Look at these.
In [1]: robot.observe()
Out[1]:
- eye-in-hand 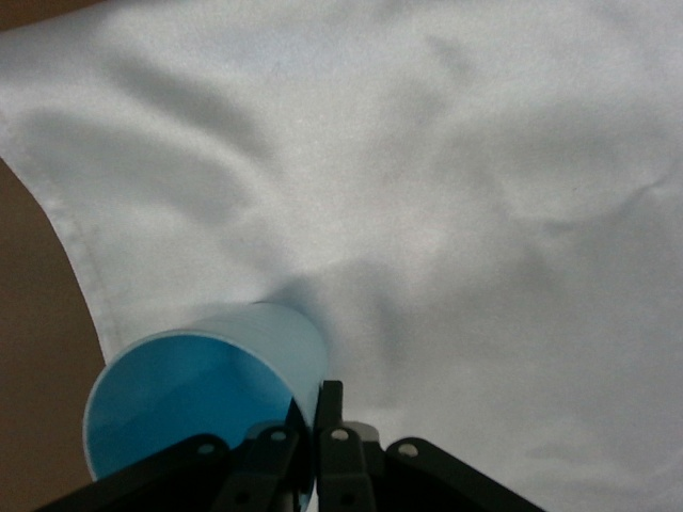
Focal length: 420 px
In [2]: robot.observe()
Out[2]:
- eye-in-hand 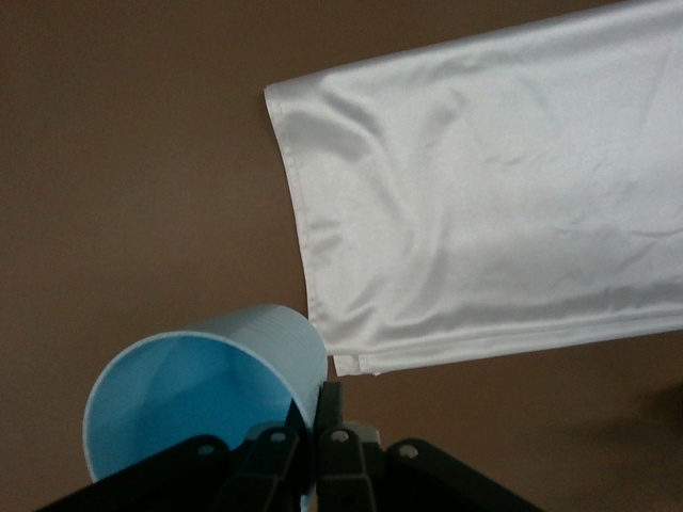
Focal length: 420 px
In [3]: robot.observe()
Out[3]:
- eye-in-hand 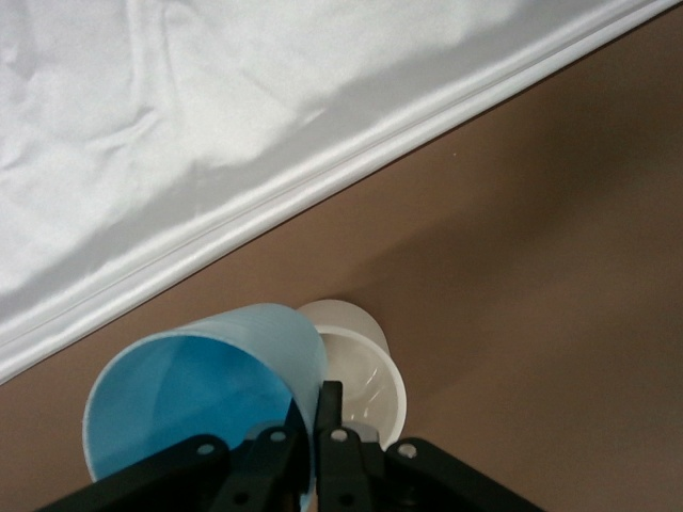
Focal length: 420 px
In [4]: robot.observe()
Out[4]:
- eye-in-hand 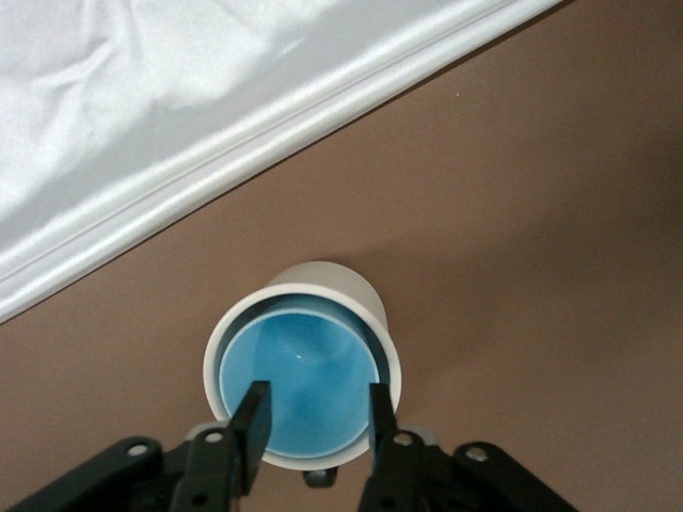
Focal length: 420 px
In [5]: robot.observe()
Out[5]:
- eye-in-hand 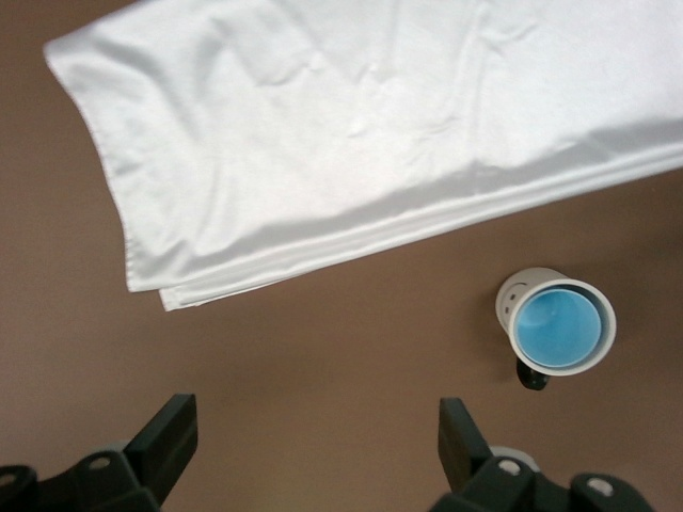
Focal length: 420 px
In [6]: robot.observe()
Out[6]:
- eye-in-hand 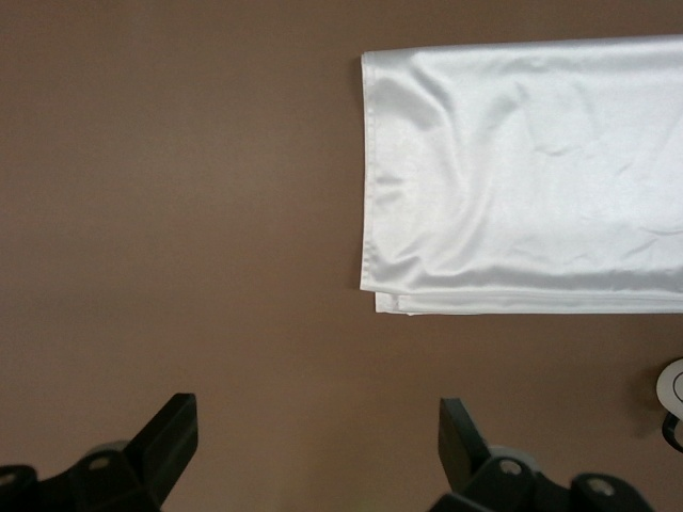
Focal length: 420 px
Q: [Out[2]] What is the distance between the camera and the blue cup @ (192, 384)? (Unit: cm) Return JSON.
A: {"estimate_cm": 18.1}
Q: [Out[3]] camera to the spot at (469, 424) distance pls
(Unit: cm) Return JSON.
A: {"estimate_cm": 31.9}
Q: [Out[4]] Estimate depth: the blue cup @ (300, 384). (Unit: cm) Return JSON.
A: {"estimate_cm": 24.6}
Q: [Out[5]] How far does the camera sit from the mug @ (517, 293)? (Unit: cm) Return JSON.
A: {"estimate_cm": 40.7}
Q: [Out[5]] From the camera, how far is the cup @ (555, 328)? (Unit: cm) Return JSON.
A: {"estimate_cm": 44.0}
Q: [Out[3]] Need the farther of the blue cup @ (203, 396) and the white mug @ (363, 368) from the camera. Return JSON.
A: {"estimate": "white mug"}
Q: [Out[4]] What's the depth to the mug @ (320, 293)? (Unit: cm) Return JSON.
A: {"estimate_cm": 18.9}
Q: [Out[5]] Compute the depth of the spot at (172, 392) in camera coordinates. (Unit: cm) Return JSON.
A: {"estimate_cm": 55.6}
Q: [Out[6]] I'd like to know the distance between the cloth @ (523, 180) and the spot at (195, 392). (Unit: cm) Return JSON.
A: {"estimate_cm": 56.7}
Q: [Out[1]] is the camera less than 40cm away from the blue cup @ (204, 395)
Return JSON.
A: {"estimate": true}
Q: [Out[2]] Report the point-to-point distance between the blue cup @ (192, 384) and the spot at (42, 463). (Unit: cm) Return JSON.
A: {"estimate_cm": 56.7}
